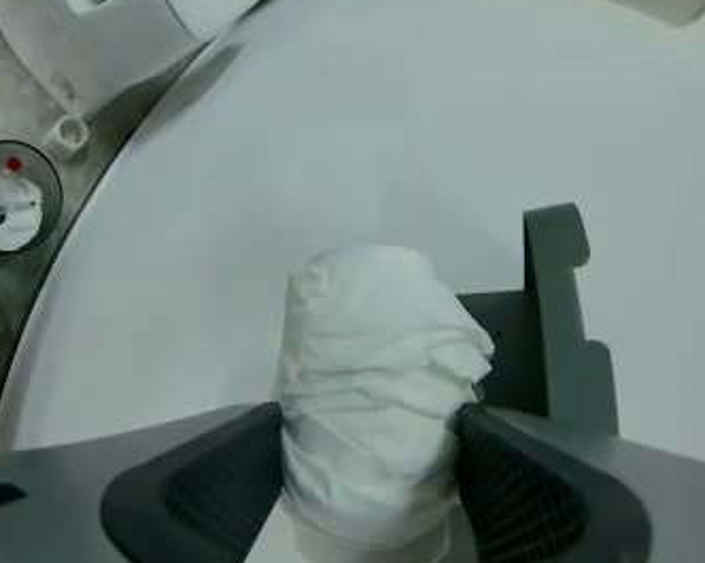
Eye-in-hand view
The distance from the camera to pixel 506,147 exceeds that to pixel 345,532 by 159 mm.
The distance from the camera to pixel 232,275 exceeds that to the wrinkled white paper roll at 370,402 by 236 mm.
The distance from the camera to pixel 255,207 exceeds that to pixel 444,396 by 267 mm.
